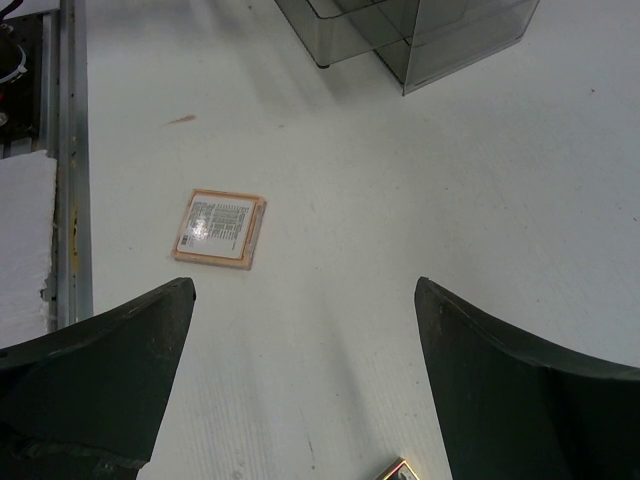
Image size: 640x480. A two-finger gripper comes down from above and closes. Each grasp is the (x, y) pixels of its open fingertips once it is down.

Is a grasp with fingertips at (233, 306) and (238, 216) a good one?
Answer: No

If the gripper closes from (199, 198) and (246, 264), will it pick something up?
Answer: No

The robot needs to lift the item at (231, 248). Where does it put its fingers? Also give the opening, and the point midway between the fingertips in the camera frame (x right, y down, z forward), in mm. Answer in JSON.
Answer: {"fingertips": [[174, 224], [268, 235]], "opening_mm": 90, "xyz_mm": [-91, -15, 360]}

